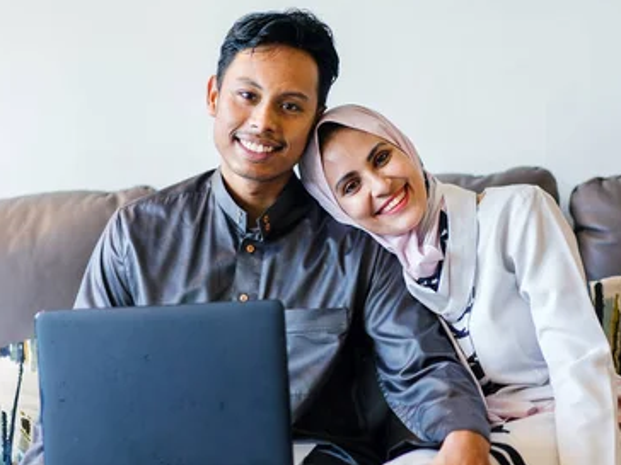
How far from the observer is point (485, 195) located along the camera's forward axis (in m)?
1.70

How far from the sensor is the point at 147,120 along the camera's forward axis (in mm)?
2386

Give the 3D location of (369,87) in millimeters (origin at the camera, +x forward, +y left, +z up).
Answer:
(2310, -125, 307)

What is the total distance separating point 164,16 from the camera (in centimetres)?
237

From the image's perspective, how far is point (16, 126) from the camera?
2434 mm

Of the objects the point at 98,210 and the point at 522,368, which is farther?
the point at 98,210

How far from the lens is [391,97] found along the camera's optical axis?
7.56 feet

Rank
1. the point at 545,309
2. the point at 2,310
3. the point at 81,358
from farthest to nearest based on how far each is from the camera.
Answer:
the point at 2,310
the point at 545,309
the point at 81,358

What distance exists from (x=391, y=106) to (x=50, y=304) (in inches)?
32.0

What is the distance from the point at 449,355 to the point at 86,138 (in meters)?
1.13

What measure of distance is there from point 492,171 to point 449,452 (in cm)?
99

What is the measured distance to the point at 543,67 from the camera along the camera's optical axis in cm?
226

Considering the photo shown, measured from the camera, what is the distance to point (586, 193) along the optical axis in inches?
80.5

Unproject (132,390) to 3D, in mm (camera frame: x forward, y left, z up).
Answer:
(1313, 215, -191)

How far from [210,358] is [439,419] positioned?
378 millimetres

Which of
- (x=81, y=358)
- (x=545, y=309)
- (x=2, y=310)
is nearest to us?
(x=81, y=358)

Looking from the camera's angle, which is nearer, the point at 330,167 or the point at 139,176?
the point at 330,167

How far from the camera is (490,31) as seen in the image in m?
2.27

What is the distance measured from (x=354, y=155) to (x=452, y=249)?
21 cm

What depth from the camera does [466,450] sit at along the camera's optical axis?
1411mm

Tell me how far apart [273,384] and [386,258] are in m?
0.48

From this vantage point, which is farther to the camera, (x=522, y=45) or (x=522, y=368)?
(x=522, y=45)

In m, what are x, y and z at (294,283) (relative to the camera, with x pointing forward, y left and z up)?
(1.71, 0.03, -0.08)
